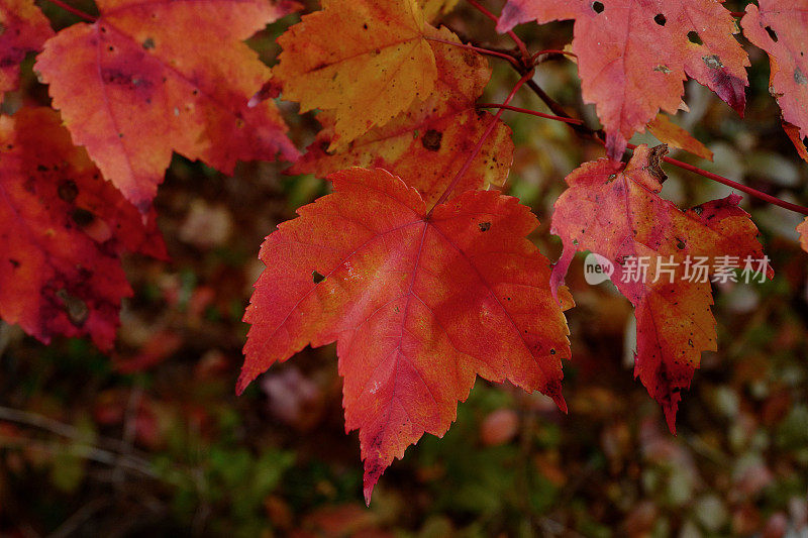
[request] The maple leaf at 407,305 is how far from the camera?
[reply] About 15.3 centimeters.
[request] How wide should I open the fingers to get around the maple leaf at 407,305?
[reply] Looks like 7.5 centimeters.
